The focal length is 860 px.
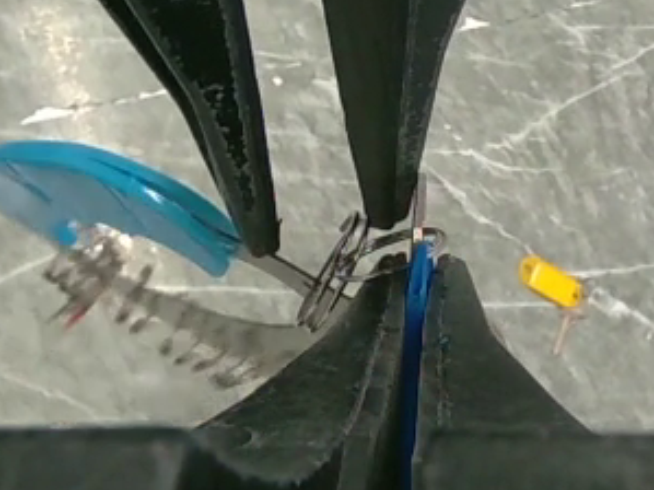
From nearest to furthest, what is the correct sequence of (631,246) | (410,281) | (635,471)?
(635,471) → (410,281) → (631,246)

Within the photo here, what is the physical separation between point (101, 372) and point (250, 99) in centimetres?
38.9

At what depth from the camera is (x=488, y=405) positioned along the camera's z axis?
8.5cm

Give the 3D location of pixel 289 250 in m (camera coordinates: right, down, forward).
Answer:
(-0.021, 0.003, 0.539)

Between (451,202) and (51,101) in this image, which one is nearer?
(51,101)

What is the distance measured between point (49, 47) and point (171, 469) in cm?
53.3

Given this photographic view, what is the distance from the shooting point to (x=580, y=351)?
0.58 meters

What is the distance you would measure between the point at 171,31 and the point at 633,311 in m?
0.55

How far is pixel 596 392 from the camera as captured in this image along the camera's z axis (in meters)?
0.57

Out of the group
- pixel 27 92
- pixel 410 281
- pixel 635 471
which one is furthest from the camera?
pixel 27 92

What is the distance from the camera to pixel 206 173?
0.54 m

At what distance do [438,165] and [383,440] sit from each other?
0.52 metres

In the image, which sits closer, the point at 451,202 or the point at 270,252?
the point at 270,252

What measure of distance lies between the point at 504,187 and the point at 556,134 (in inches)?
2.61

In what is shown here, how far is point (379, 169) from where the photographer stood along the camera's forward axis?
0.15m

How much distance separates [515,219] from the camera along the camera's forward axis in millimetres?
591

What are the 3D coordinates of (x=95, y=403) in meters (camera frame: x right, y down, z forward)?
(-0.120, 0.083, 0.485)

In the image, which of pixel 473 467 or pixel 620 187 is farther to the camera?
pixel 620 187

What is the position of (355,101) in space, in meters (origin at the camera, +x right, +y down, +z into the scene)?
(0.005, -0.025, 0.149)

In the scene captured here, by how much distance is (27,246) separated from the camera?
0.50 meters

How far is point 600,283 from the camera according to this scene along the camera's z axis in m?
0.60

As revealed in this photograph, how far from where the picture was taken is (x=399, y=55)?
127 mm

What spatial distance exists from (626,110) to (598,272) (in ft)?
0.46
